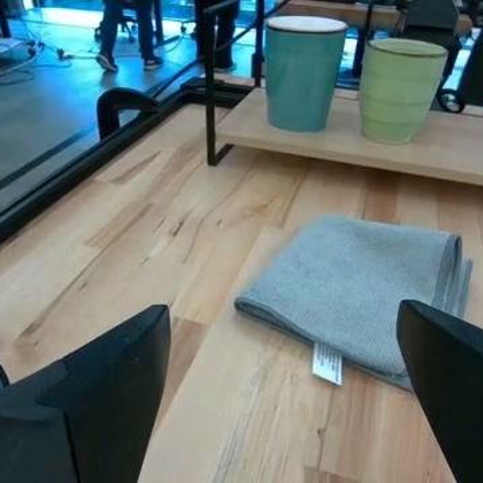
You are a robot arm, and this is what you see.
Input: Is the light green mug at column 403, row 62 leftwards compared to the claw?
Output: no
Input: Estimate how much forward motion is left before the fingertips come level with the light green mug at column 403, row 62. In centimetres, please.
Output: Roughly 40.0 centimetres ahead of the tips.
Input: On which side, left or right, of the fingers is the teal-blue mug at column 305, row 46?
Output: Pretty sure it's right.
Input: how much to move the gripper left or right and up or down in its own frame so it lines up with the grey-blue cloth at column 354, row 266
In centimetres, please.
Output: Shift 8.6 centimetres to the right and 8.9 centimetres down.
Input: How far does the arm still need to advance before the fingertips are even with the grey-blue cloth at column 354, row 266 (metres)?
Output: I'd say 0.251 metres.
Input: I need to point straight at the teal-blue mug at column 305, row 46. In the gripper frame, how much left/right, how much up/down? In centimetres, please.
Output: In the end effector's frame, pointing the fingers straight at the teal-blue mug at column 305, row 46 calls for a shift of 5.7 centimetres to the right and 9.9 centimetres up.
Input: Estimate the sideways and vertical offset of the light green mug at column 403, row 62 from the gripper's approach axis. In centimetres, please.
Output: The in-plane displacement from the gripper axis to the light green mug at column 403, row 62 amounts to 15.9 centimetres to the right and 8.2 centimetres up.
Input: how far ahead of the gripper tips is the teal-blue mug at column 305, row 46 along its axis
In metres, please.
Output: 0.418 metres ahead.
